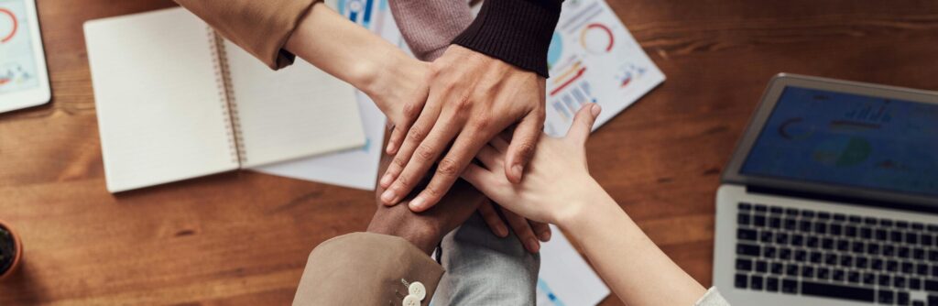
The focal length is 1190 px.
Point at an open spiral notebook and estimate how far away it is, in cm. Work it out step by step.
Location: (204, 103)
Endpoints: (93, 84), (362, 129)
Span in pixels = √((362 − 93)² + (129 − 84)²) = 273 px
Physical span ≈ 29.1 cm
Distance = focal length × physical span ÷ span in pixels = 1190 × 29.1 ÷ 273 = 126.8 cm
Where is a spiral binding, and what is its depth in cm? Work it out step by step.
Location: (227, 98)
Endpoints: (210, 27), (240, 163)
Span in pixels = √((240 − 210)² + (163 − 27)²) = 139 px
Physical span ≈ 14.9 cm
Distance = focal length × physical span ÷ span in pixels = 1190 × 14.9 ÷ 139 = 127.6 cm
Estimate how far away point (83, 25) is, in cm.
128.0
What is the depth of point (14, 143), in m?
1.266
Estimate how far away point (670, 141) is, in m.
1.290
